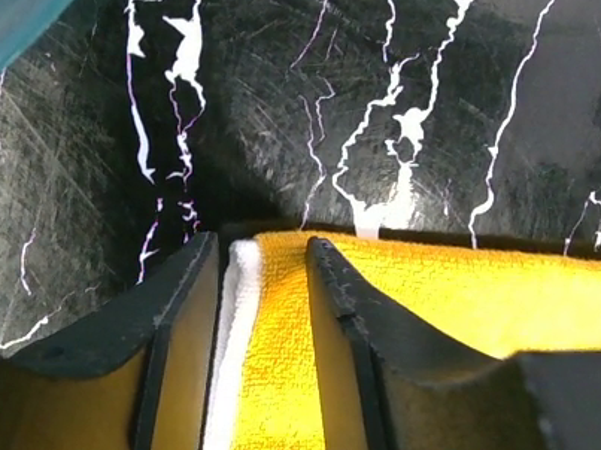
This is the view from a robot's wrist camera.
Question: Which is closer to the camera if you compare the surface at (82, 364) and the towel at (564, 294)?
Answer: The surface at (82, 364).

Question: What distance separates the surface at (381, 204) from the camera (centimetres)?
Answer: 16.6 centimetres.

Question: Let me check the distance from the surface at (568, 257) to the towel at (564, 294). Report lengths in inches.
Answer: 0.7 inches.

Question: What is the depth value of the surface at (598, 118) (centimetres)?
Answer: 18.3 centimetres.

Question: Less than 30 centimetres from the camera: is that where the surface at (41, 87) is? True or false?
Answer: True.

